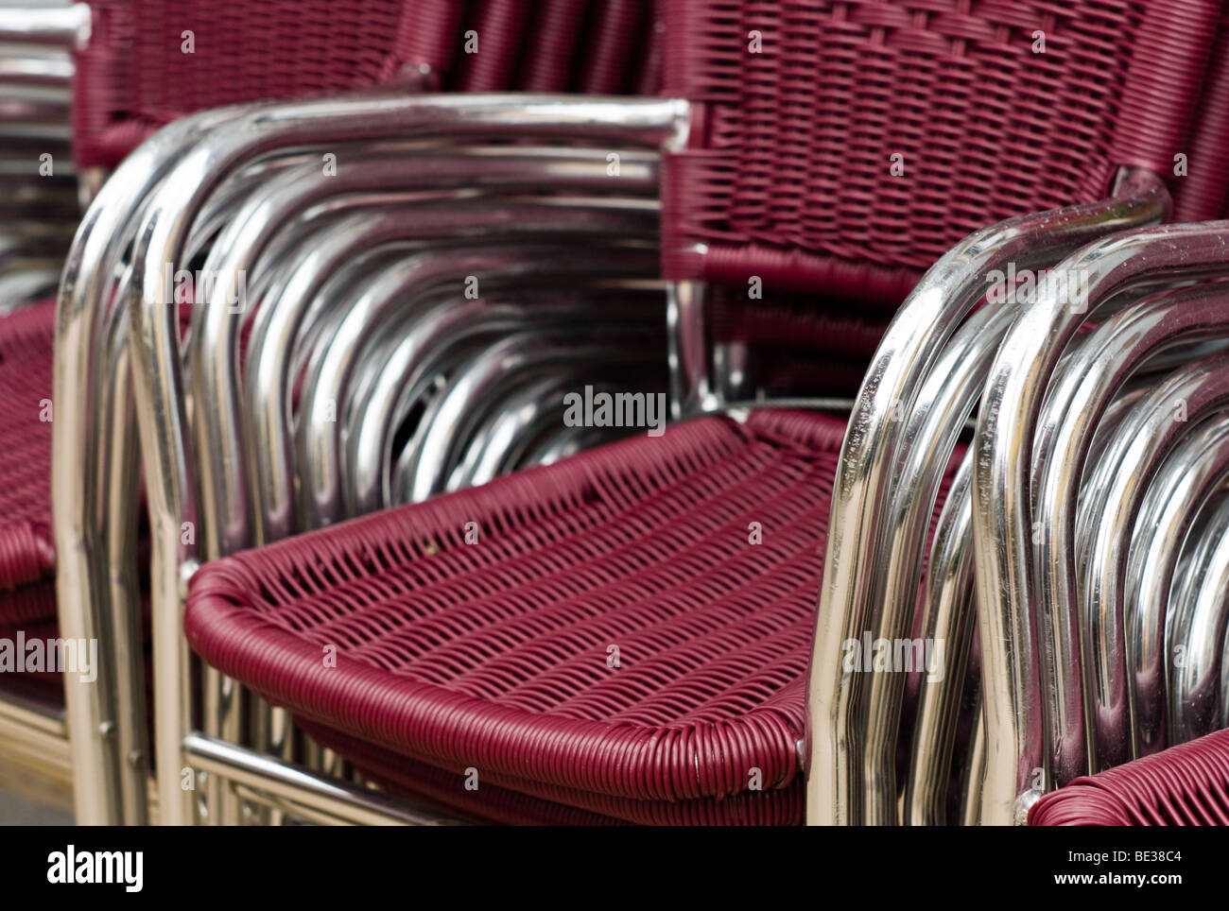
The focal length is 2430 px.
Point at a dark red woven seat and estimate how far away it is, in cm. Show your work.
Position in the image: (560, 616)
Edges: (200, 651), (815, 587)
Size in pixels = sqrt((815 - 200)^2 + (651 - 587)^2) = 618 px
Physical size: about 40.0 cm
Depth = focal length * physical size / size in pixels = 2430 * 40.0 / 618 = 157.3 cm
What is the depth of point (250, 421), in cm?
171.2
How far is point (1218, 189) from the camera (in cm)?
169.1
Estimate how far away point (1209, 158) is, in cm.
168.5
